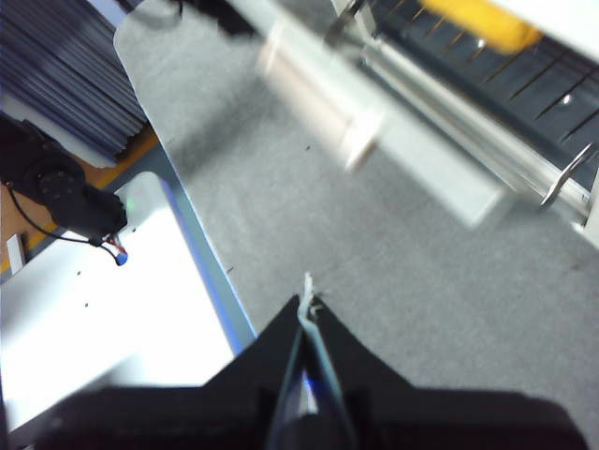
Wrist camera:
1. What's the range from the camera to the surface at (330, 327)?
A) 51.1 cm
B) 10.4 cm
C) 30.1 cm
D) 17.7 cm
B) 10.4 cm
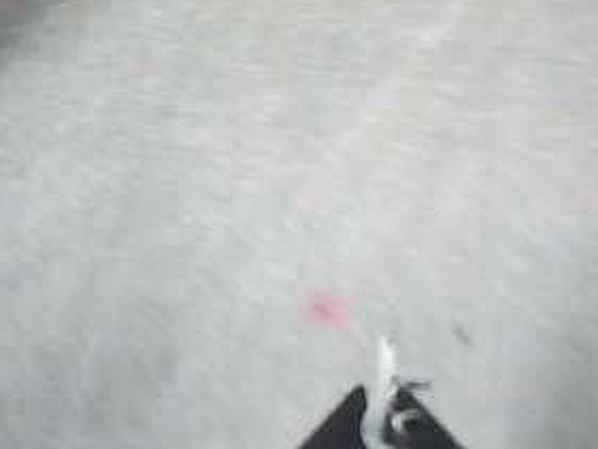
2. What's the range from the camera to the surface at (460, 158)?
A) 6.1 cm
B) 12.8 cm
C) 27.1 cm
D) 2.9 cm
C) 27.1 cm
